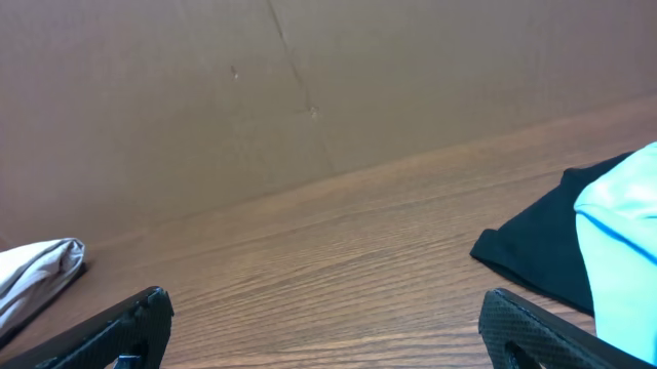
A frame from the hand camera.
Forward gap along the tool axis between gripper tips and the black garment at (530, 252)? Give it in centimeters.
19.5
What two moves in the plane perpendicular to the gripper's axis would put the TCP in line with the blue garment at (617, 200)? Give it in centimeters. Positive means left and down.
[-28.0, 7.6]
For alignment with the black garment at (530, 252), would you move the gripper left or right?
right
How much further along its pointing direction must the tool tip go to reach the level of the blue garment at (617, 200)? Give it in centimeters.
21.3
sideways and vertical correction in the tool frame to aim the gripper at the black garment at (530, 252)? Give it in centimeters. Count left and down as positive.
[-19.8, 12.4]
